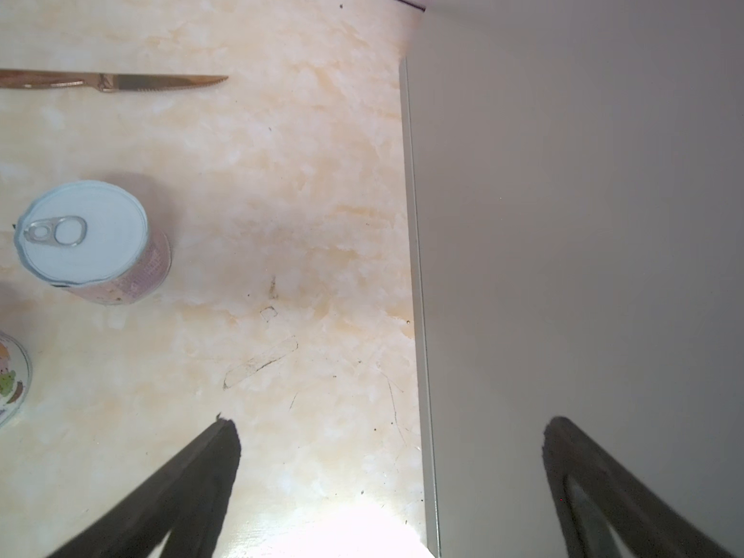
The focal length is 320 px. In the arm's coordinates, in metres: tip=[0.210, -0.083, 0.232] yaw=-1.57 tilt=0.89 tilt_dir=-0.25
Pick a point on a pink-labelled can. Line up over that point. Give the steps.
Pink-labelled can: pixel (90, 244)
Spot straight below the gripper: (310, 410)
Gap right in the picture ≈ -0.166 m
Gap up in the picture ≈ 0.104 m
Picture right, in the arm's axes = (cos(yaw), sin(yaw)) = (cos(-1.57), sin(-1.57)) = (0.001, -1.000)
Picture up, in the arm's axes = (-sin(yaw), cos(yaw)) = (1.000, 0.001)
Move = gap right · picture right + gap up · picture up = -0.166 · (0.001, -1.000) + 0.104 · (1.000, 0.001) = (0.104, 0.166) m
Target = tip + move = (0.210, -0.083) + (0.104, 0.166) = (0.314, 0.083) m
Distance to move = √(0.104² + 0.166²) = 0.196 m
Already lined up (within 0.02 m)? 0.196 ≥ 0.02, so no
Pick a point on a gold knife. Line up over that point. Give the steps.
Gold knife: pixel (32, 79)
Spot straight below the gripper: (310, 410)
Gap right in the picture ≈ -0.277 m
Gap up in the picture ≈ 0.266 m
Picture right, in the arm's axes = (cos(yaw), sin(yaw)) = (cos(-1.57), sin(-1.57)) = (0.001, -1.000)
Picture up, in the arm's axes = (-sin(yaw), cos(yaw)) = (1.000, 0.001)
Move = gap right · picture right + gap up · picture up = -0.277 · (0.001, -1.000) + 0.266 · (1.000, 0.001) = (0.266, 0.277) m
Target = tip + move = (0.210, -0.083) + (0.266, 0.277) = (0.476, 0.194) m
Distance to move = √(0.266² + 0.277²) = 0.384 m
Already lined up (within 0.02 m)? 0.384 ≥ 0.02, so no
